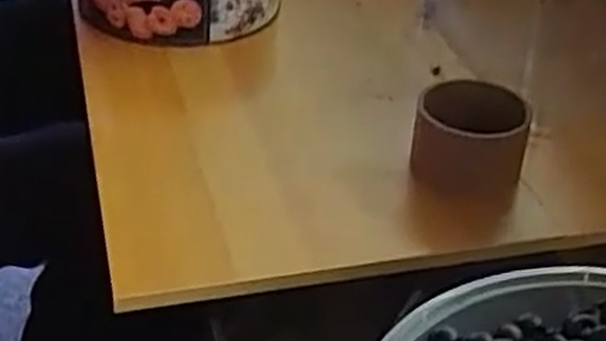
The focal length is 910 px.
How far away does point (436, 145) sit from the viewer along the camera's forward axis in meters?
0.66

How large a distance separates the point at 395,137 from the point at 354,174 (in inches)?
1.87

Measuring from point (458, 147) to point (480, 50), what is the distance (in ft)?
0.90

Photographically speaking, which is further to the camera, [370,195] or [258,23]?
[258,23]

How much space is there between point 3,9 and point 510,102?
26.57 inches

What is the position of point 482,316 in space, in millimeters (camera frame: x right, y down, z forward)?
(86, 70, 432)

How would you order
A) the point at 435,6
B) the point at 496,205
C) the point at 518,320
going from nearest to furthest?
the point at 518,320
the point at 496,205
the point at 435,6

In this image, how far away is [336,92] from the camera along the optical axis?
2.656 ft

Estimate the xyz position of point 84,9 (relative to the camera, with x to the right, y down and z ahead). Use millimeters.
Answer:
(-205, -152, 872)

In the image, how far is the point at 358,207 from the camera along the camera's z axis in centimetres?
69.8

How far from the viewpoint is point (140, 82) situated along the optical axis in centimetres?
83.5

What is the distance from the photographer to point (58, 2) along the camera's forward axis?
1088 mm

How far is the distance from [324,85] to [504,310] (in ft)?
1.39

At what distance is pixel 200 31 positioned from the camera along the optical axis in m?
0.84

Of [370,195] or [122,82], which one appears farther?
[122,82]

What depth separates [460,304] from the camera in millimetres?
425

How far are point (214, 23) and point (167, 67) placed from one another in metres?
0.06

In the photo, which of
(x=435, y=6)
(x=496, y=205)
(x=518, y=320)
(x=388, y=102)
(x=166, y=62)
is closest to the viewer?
(x=518, y=320)

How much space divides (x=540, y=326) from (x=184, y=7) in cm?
49.1

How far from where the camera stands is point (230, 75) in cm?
84.9

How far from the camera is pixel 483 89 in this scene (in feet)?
2.28

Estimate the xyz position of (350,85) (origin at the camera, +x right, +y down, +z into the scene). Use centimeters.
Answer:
(4.2, -7.5, 80.5)

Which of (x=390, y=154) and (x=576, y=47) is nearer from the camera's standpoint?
(x=390, y=154)
